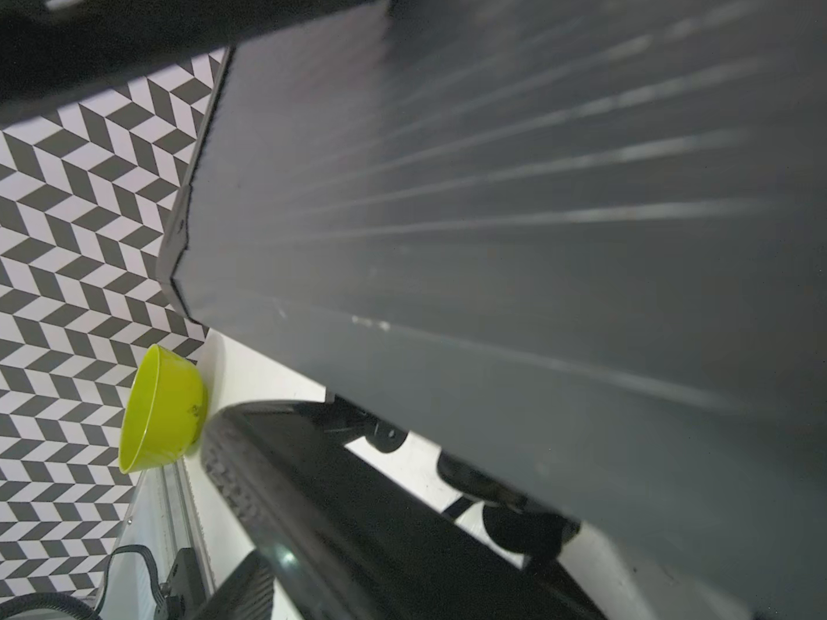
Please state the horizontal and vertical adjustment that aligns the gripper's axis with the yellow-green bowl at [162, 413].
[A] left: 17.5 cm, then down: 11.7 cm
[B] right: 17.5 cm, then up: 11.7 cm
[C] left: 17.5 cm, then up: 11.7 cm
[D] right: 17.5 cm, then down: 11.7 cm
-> [A]
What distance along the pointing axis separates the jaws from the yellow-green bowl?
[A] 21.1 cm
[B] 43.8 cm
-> [A]
